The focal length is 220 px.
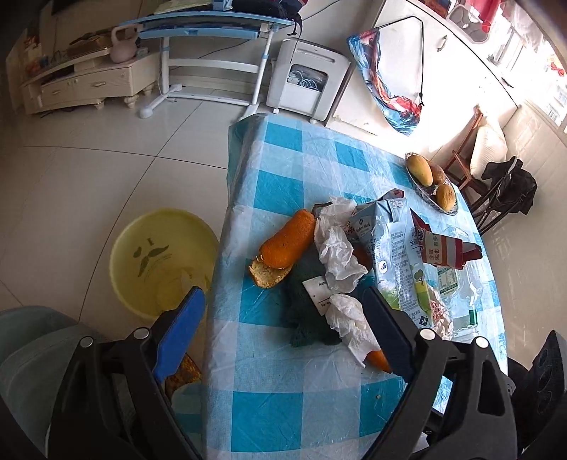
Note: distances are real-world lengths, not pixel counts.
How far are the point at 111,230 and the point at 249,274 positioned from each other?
670 millimetres

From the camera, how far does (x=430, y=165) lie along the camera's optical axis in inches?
13.94

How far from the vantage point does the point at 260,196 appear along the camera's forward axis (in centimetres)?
23.1

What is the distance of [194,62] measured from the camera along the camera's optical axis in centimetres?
89.0

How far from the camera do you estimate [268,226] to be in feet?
0.705

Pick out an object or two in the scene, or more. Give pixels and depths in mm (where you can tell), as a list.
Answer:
- dark green net [304, 308]
- yellow bin [159, 255]: 479 mm
- red snack wrapper [442, 247]: 157 mm
- long orange peel [287, 243]: 186 mm
- blue-checked table [283, 406]: 128 mm
- blue desk [212, 28]

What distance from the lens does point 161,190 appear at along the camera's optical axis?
2.310 feet

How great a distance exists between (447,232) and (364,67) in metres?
0.960

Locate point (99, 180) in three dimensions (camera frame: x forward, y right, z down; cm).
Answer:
(65.2, -75.3, -20.1)

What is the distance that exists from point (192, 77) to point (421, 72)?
1436 mm

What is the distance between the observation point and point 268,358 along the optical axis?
0.149m

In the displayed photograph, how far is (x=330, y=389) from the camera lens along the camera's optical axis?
0.144 m

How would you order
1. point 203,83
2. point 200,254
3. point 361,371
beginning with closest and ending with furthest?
point 361,371, point 200,254, point 203,83

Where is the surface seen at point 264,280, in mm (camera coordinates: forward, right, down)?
(171, -14, 40)

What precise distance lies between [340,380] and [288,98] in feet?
4.163

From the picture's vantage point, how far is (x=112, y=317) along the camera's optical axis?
0.441 metres

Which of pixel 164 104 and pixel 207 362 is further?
pixel 164 104

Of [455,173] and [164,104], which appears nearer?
[164,104]
